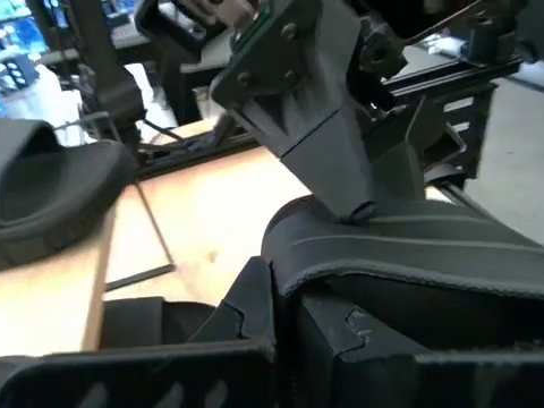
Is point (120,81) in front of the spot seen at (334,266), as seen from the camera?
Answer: No
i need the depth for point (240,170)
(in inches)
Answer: Somewhere near 21.0 inches.
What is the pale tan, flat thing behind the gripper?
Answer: It is a light wooden surface, like a tabletop or board.
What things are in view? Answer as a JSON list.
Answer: ["black gripper parts", "dark shoe-like object", "light wooden surface", "black metal frame", "grey floor"]
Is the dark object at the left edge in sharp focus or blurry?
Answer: It looks somewhat blurry.
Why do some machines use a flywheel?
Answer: A flywheel stores rotational energy and helps keep a machine's speed steady.
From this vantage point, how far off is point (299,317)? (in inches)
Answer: It's about 3.2 inches away.
